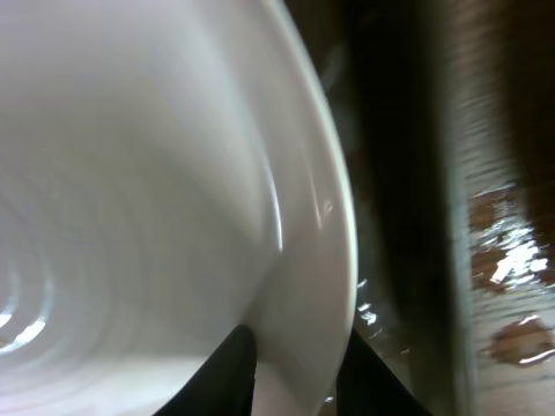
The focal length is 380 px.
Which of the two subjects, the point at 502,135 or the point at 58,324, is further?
the point at 58,324

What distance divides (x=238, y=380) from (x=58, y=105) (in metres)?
0.067

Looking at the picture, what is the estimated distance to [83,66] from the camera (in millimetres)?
75

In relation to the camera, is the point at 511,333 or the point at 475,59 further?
the point at 511,333

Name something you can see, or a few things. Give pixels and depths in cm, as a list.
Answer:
- plate [111, 208]: 8.8 cm

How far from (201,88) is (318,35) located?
0.083 feet

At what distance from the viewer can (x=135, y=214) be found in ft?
0.289

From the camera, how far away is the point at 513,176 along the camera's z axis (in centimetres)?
8.0

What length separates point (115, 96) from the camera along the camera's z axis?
0.078m

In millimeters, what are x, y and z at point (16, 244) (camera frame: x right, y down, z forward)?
(-63, 9, 93)

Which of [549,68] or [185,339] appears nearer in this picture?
[549,68]

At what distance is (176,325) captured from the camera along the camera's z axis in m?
0.100

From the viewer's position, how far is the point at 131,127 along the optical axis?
8.0cm

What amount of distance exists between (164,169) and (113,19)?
0.030 meters

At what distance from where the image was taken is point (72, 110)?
7.9 cm

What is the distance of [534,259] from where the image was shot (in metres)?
0.088

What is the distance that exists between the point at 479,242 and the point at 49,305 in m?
0.109

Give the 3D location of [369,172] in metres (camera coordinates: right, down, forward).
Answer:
(0.020, -0.008, 0.081)
